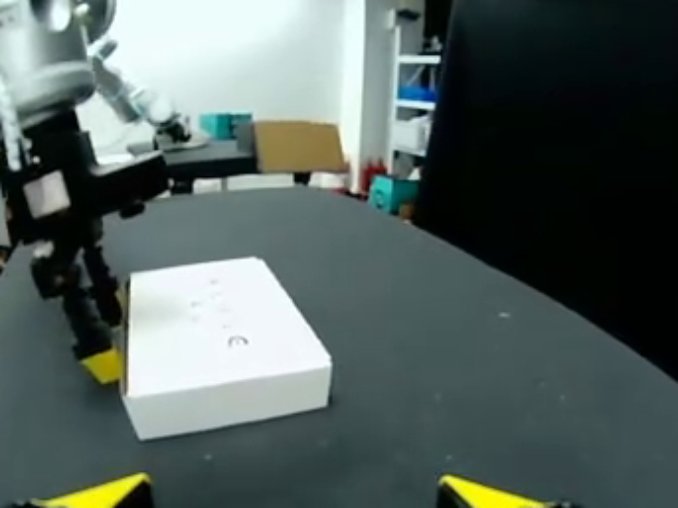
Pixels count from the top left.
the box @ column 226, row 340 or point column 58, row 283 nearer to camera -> point column 58, row 283
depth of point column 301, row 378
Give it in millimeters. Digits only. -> 271
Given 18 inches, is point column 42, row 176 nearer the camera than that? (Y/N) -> Y.
